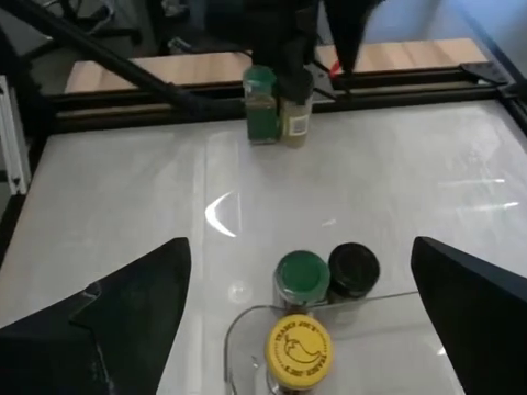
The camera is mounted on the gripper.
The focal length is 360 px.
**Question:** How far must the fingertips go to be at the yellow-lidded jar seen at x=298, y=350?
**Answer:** 16.8 centimetres

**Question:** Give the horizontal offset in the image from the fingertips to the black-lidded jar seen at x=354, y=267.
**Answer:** right 5.5 centimetres

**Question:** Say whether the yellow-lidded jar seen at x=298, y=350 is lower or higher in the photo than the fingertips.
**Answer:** lower

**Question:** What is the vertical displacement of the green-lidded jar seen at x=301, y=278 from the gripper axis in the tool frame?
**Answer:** down 10.8 centimetres

